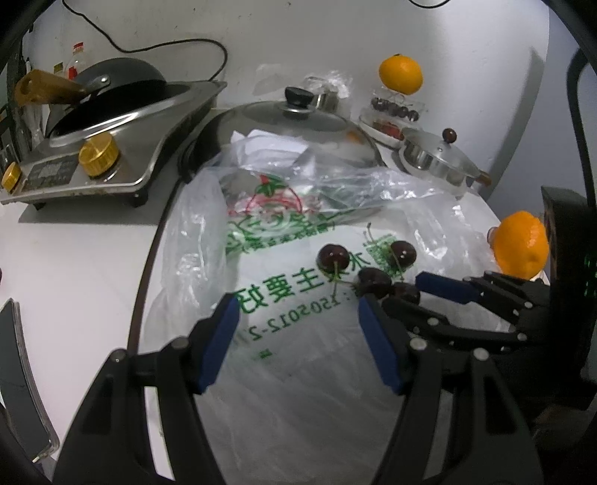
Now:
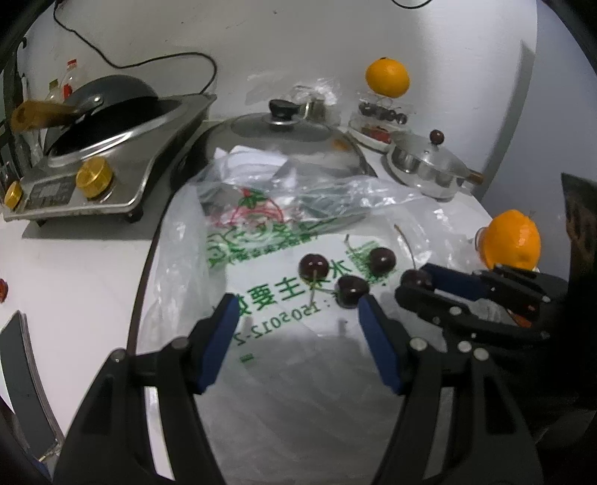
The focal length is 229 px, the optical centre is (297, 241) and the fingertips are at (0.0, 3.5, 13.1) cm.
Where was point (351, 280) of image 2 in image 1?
[373, 272]
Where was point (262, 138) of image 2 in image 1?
[278, 125]
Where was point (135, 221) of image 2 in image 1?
[140, 205]
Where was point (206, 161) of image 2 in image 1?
[218, 147]
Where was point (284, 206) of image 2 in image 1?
[303, 195]
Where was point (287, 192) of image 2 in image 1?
[307, 181]
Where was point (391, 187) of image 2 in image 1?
[411, 181]
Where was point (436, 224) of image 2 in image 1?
[453, 220]
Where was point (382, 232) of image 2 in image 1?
[398, 226]
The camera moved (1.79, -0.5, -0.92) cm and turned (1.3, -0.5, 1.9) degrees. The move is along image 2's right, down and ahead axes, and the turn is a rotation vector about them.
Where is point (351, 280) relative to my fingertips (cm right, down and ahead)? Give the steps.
Same point in image 1: (373, 272)
Lens distortion: small
Without the rotation = (373, 272) rotated by (-1.3, 0.5, -1.9) degrees = (377, 275)
Parallax in x = 377 − 351 = 26 px
Pixels from centre = 377 − 297 = 80 px
Depth = (focal length × move right − pixels from centre × move ahead) ÷ parallax = (229 × 1.79 − 80 × (-0.92)) ÷ 26 = (409.91 − (-73.6)) ÷ 26 = 483.51 ÷ 26 = 18.6 cm
Right of the camera ≈ 4.5 cm
Down from the camera ≈ 3.3 cm
From the fingertips = (right, down, depth) − fingertips = (4.5, 3.3, 18.6) − (0.0, 3.5, 13.1) = (4.5, -0.2, 5.5) cm
Would closing now pinch that exact spot? no
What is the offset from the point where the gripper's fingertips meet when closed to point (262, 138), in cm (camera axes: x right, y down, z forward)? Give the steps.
Same point in image 1: (278, 125)
Lens distortion: small
Without the rotation = (278, 125) rotated by (-1.3, 0.5, -1.9) degrees = (277, 132)
Parallax in x = 277 − 262 = 15 px
Pixels from centre = 277 − 297 = -20 px
Depth = (focal length × move right − pixels from centre × move ahead) ÷ parallax = (229 × 1.79 − (-20) × (-0.92)) ÷ 15 = (409.91 − 18.4) ÷ 15 = 391.51 ÷ 15 = 26.1 cm
Right of the camera ≈ -4.3 cm
Down from the camera ≈ -12.7 cm
From the fingertips = (right, down, depth) − fingertips = (-4.3, -12.7, 26.1) − (0.0, 3.5, 13.1) = (-4.3, -16.2, 13.0) cm
Would closing now pinch that exact spot? no
